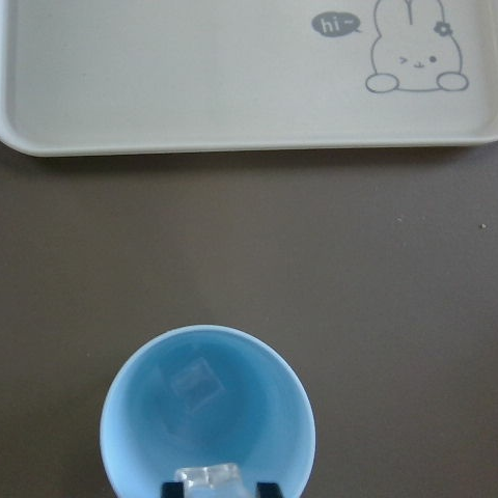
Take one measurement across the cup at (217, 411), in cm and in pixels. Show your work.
Actual size ≈ 7.6 cm
Opposite edges: (102, 411), (312, 411)
Apparent size = 312 - 102 = 210 px
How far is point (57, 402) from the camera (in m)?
0.252
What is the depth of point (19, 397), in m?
0.253
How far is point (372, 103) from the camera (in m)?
0.276
